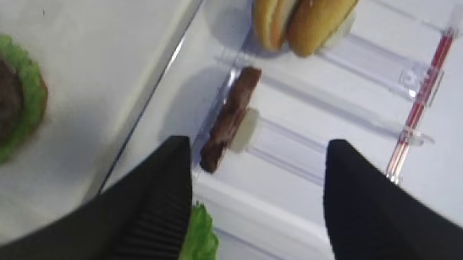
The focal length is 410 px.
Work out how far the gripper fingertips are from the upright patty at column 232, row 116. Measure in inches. about 6.4 in
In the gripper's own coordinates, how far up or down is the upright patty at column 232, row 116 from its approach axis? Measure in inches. 2.5 in down
